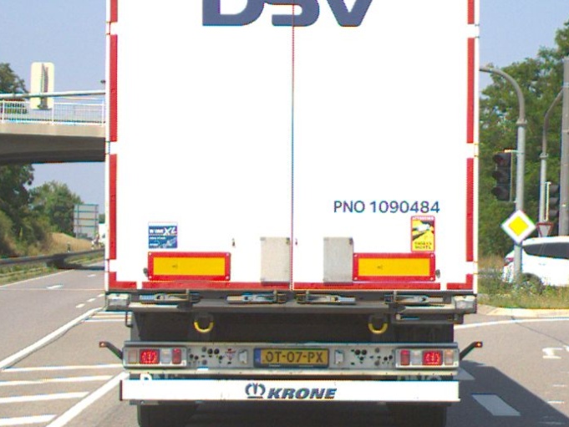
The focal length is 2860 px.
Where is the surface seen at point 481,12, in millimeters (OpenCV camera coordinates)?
(1334, -1353, 19391)

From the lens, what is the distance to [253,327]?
2139cm

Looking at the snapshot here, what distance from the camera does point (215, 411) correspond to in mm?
23545

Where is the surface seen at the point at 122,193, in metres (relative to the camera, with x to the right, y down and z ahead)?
(-1.09, -0.13, 19.36)

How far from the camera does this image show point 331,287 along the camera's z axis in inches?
761

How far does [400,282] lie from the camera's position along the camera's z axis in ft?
63.7

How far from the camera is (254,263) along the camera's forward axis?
19.6 meters

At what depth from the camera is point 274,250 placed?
1978cm

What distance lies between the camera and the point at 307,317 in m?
22.9

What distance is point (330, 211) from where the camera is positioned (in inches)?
776

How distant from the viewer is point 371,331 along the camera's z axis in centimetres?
2140
